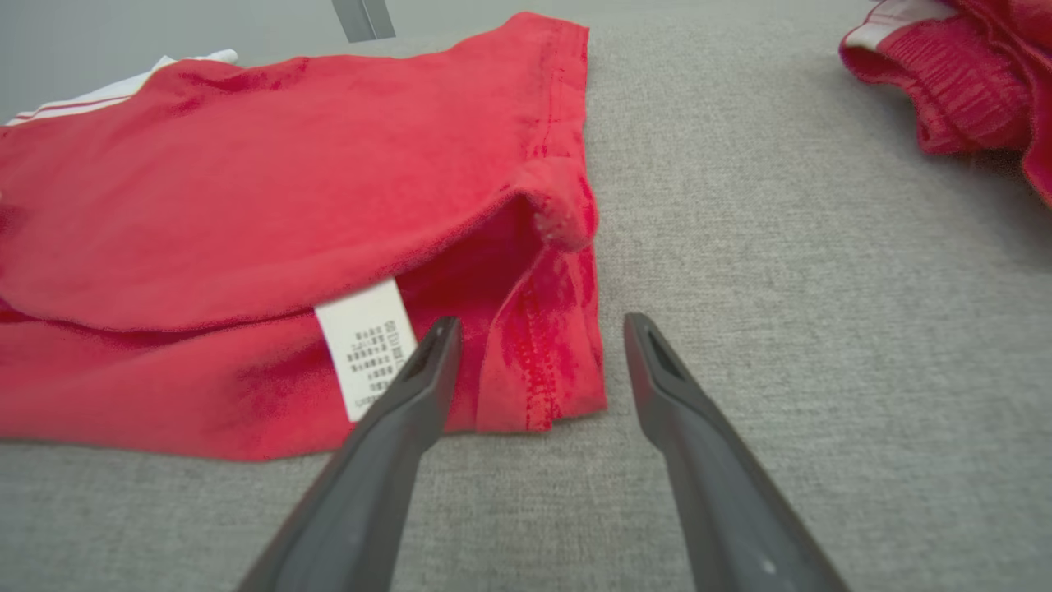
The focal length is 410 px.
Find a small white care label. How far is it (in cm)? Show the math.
Pixel: (363, 319)
Edges: (333, 362), (413, 337)
Size in pixels = sqrt((413 - 333)^2 + (362 - 337)^2) = 84 px
Physical size ≈ 2.3 cm
Depth = focal length * physical size / size in pixels = 410 * 2.3 / 84 = 11.2 cm
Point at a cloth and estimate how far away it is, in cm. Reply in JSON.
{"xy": [224, 200], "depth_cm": 17.7}
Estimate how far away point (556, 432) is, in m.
0.11
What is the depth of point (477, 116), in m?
0.19
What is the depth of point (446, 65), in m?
0.23
